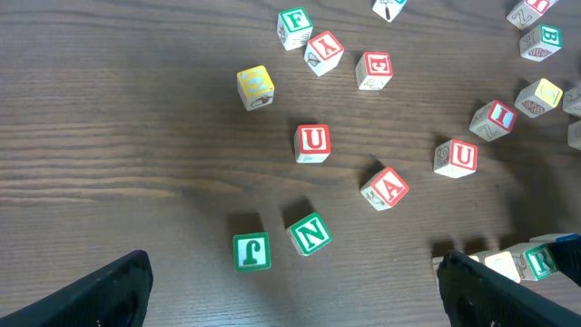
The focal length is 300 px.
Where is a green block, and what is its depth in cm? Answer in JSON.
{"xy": [251, 243], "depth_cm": 25.3}
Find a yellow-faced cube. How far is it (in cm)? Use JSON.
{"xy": [255, 82], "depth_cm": 29.6}
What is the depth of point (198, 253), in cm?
27.3
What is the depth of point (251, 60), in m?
0.337
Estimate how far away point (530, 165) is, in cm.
35.1
